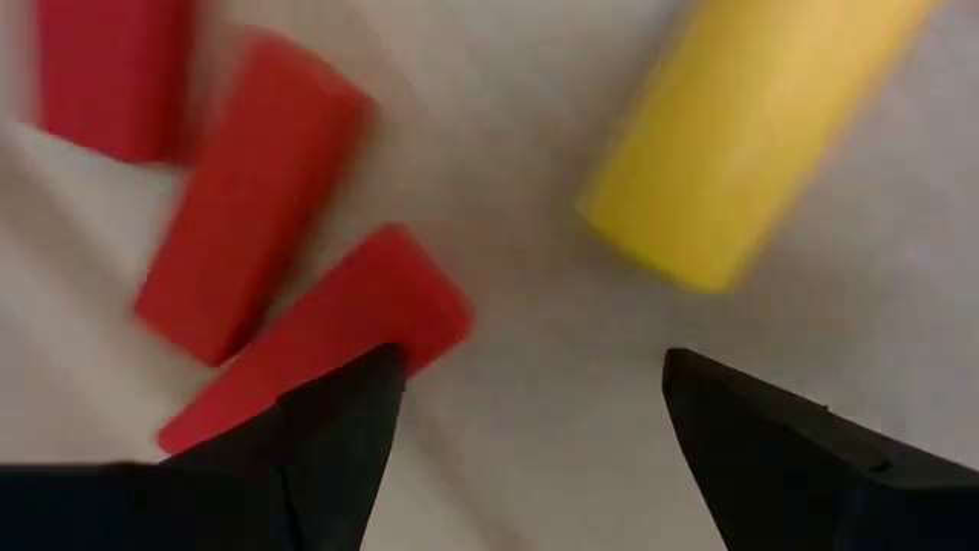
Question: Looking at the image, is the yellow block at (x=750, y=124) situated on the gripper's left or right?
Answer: Right

